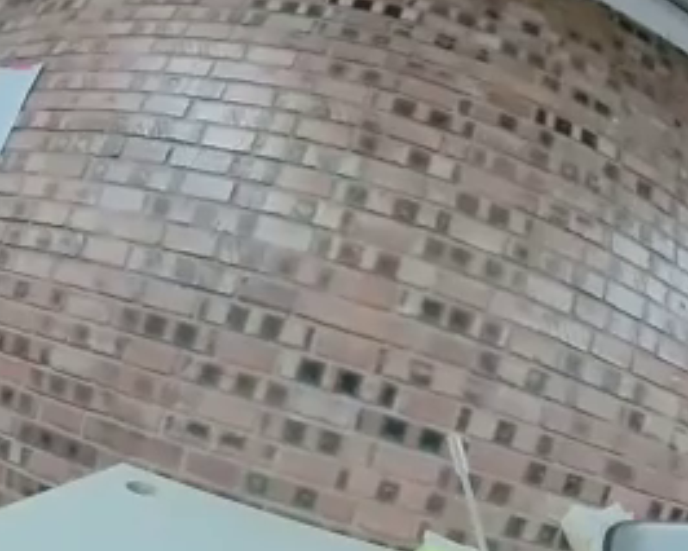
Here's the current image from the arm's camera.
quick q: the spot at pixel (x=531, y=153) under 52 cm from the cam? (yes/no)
No.
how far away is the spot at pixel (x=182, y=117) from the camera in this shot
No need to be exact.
87 cm.
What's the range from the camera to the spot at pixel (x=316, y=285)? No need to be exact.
77 cm.
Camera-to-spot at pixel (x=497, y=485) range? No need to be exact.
67 cm.
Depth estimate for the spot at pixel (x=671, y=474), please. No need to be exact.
68 cm.
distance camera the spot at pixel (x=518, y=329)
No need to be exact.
76 cm.
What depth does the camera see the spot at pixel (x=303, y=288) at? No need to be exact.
76 cm.
